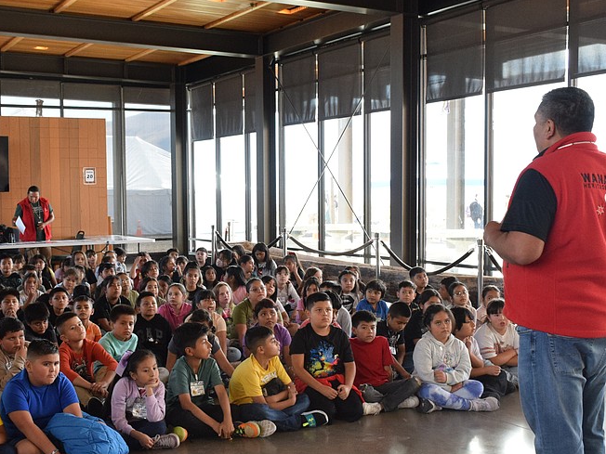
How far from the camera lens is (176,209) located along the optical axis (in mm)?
17740

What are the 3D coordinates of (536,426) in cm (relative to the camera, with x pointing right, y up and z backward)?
(88, -76, -302)

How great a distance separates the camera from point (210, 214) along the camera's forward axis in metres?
17.0

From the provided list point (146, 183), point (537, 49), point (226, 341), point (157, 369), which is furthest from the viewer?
point (146, 183)

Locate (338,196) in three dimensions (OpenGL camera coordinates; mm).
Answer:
(587, 515, -13216)

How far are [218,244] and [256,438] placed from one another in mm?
10412

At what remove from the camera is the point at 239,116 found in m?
15.7

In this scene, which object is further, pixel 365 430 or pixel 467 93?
pixel 467 93

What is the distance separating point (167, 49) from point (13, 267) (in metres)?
5.31

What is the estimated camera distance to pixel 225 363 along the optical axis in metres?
5.59

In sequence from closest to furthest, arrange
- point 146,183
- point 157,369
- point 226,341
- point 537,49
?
point 157,369, point 226,341, point 537,49, point 146,183

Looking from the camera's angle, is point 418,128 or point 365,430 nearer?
point 365,430

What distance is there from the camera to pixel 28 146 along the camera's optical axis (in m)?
15.1

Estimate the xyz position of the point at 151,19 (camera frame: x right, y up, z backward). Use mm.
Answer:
(-2527, 3477, -12769)

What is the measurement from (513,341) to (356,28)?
6.89 meters

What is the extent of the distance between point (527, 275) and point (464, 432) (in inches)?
91.8

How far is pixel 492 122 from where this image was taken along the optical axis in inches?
409

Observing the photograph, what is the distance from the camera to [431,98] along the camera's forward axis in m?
11.3

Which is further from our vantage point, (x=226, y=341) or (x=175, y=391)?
(x=226, y=341)

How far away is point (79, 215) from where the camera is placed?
51.6 ft

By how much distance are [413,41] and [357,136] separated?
1.93 metres

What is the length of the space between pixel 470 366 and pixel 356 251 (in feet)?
21.5

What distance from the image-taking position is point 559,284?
116 inches
